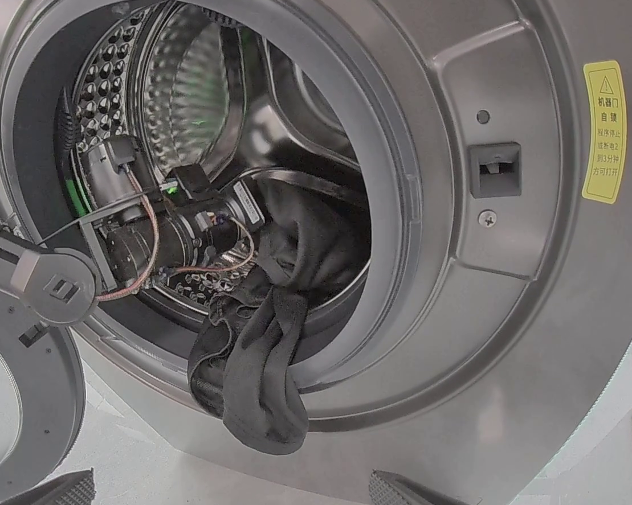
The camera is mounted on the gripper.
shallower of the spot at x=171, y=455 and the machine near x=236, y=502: The machine near x=236, y=502.
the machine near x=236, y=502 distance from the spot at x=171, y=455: 20cm.
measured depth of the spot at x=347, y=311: 24cm.
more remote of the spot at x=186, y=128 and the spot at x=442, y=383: The spot at x=186, y=128.
